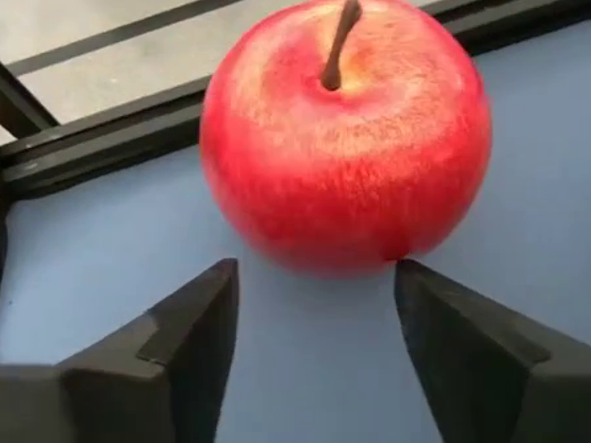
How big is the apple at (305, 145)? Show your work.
True size ≈ 7.1 cm
Edges: (205, 179), (483, 87)
Size in pixels = √((483 - 205)² + (179 - 87)²) = 293 px
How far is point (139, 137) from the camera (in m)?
0.174
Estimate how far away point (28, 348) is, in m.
0.162
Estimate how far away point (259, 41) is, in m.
0.105
